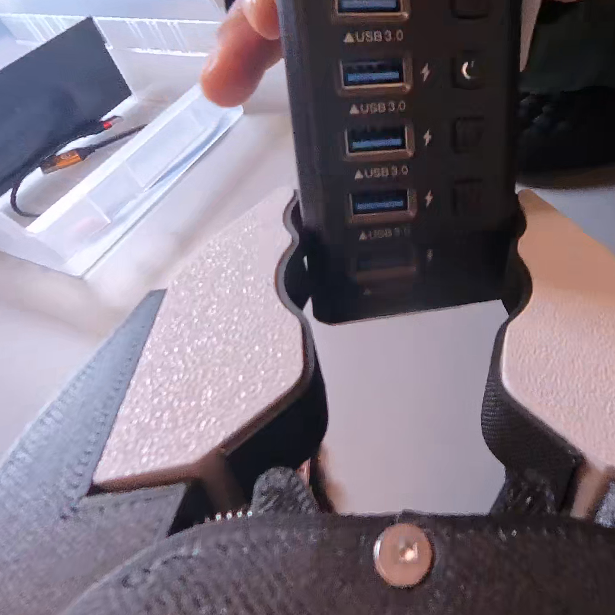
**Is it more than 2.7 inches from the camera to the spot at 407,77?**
yes

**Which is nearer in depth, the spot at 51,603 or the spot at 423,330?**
The spot at 51,603 is closer.

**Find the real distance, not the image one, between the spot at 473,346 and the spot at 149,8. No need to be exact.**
The distance is about 14 inches.

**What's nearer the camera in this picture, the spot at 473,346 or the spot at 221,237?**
Going with the spot at 221,237.

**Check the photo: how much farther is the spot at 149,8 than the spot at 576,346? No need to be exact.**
Approximately 12 inches.

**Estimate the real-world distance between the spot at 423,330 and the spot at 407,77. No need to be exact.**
Around 7 inches, point to point.

